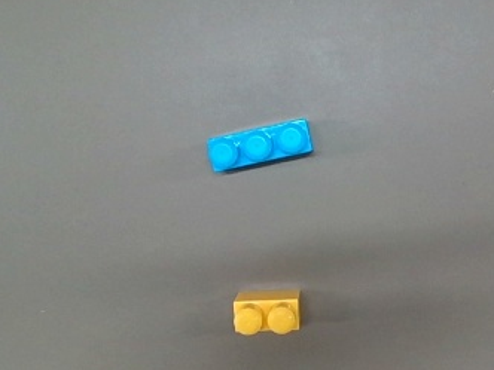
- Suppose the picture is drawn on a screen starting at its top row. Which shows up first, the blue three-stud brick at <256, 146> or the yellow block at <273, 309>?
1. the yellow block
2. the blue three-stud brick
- 2
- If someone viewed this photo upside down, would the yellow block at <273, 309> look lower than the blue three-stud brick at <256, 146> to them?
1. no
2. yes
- 1
